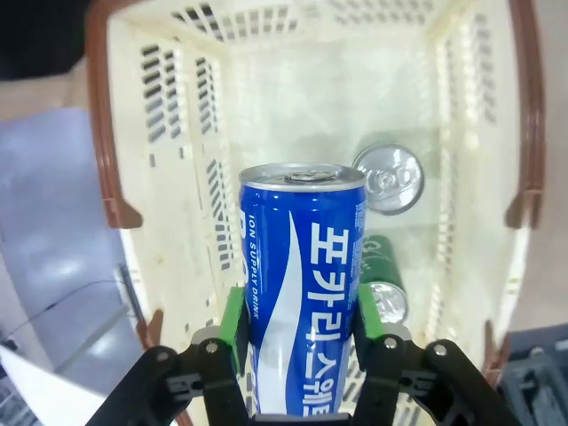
the blue can at pixel [302, 311] range from camera (cm)	11.5
the blue can at pixel [302, 311] to the upright green can at pixel [388, 177] straight line (cm)	13.2
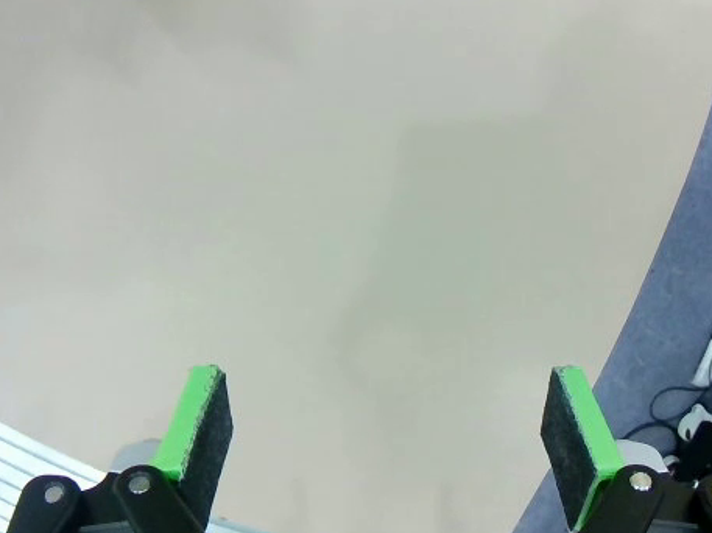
point [645, 97] range from camera (cm)	31.2
point [580, 181] to the table at pixel [363, 92] straight line (cm)	14.1
